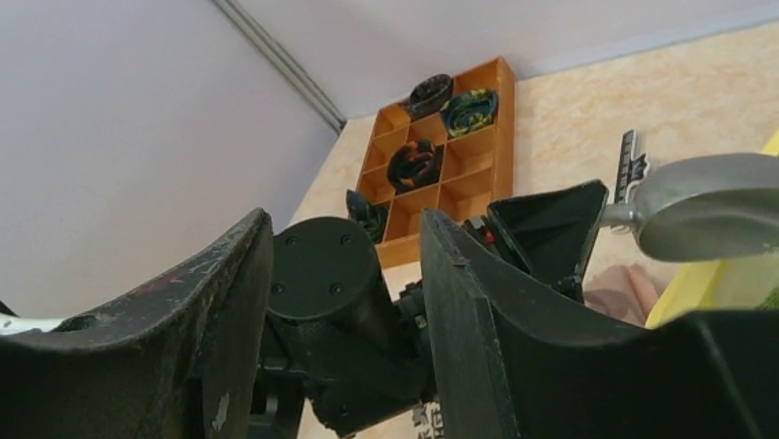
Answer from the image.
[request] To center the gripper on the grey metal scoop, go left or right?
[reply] Right for the grey metal scoop.
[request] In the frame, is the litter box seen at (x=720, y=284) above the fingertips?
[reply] No.
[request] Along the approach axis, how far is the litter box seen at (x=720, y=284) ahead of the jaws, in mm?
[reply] 95mm.
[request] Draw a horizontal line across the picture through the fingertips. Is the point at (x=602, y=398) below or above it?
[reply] The point at (x=602, y=398) appears below the fingertips in the picture.
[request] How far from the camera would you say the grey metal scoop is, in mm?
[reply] I'd estimate 305mm.
